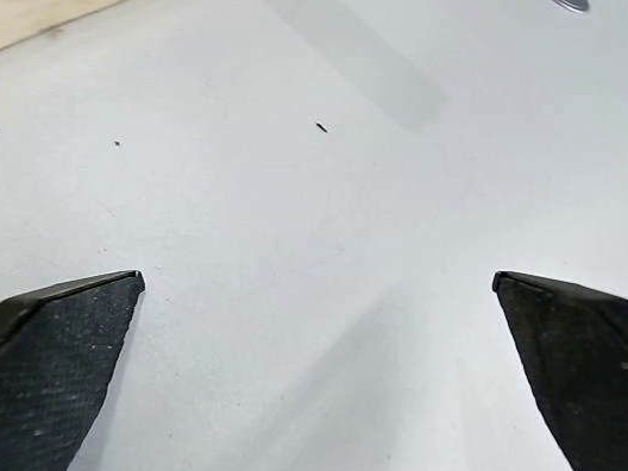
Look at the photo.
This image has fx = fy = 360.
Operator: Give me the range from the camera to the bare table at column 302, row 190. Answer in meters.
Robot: About 0.134 m.
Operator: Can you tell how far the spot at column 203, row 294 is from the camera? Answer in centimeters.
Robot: It's about 10.7 cm away.
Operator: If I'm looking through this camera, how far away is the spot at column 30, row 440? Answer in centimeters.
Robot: Estimated at 6.1 cm.
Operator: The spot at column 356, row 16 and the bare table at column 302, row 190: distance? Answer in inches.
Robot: About 4.7 in apart.
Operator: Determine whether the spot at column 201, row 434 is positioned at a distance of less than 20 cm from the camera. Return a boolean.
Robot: True
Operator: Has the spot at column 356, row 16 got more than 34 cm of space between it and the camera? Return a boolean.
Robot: False
